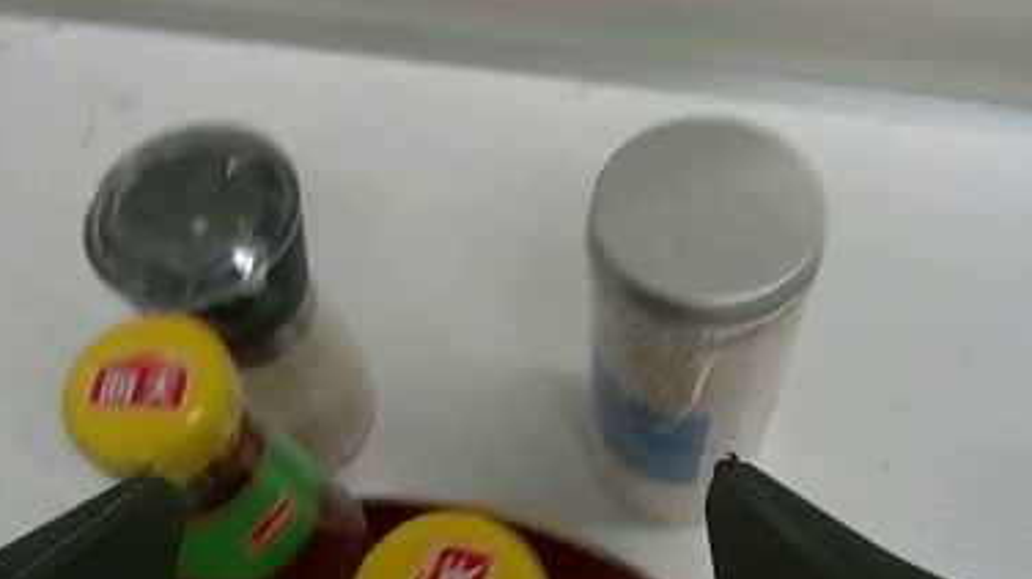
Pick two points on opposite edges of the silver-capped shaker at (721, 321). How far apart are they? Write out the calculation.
Actual span: about 5.4 cm
Opposite edges: (591, 321), (800, 321)
Span in pixels = 800 - 591 = 209 px
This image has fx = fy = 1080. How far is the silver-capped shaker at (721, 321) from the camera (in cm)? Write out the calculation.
Depth = focal length * actual span / span in pixels = 1080 * 5.4 / 209 = 27.9 cm
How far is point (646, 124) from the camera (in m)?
0.47
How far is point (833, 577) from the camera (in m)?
0.10
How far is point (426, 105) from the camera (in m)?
0.49
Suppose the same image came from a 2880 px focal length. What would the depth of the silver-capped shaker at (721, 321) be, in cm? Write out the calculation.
Depth = focal length * actual span / span in pixels = 2880 * 5.4 / 209 = 74.4 cm
